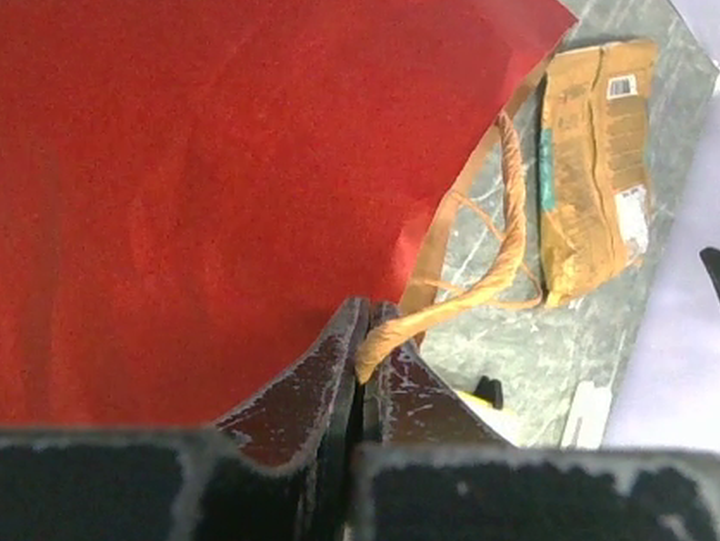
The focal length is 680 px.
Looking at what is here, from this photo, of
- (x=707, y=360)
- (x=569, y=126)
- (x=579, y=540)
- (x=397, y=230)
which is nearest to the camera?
(x=579, y=540)

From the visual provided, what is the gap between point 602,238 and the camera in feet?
2.405

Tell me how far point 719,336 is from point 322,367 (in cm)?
93.3

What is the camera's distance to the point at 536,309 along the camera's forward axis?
0.747 m

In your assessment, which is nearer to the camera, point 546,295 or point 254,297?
point 254,297

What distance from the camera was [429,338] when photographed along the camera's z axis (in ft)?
2.112

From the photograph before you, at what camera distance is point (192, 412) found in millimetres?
172

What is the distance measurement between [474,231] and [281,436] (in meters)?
0.584

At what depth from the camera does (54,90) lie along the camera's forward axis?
0.192 meters

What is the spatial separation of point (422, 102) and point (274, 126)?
3.8cm

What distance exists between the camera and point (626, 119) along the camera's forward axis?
0.745 m

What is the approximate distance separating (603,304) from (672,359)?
0.582 ft

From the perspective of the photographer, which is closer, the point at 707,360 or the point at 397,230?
the point at 397,230

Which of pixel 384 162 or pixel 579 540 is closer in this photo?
pixel 579 540

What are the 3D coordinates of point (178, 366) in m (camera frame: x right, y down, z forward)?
(-0.045, 0.024, 0.173)

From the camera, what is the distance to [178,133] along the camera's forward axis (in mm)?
178

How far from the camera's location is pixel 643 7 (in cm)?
74.5

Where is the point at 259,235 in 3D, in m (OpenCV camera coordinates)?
(-0.025, -0.009, 0.168)

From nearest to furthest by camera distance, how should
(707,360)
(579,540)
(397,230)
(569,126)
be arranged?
1. (579,540)
2. (397,230)
3. (569,126)
4. (707,360)

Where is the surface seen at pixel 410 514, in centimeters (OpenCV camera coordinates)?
(0.2, 1.2, 3.3)

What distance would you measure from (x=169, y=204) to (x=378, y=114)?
0.059m

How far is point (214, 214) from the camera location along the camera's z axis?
173mm
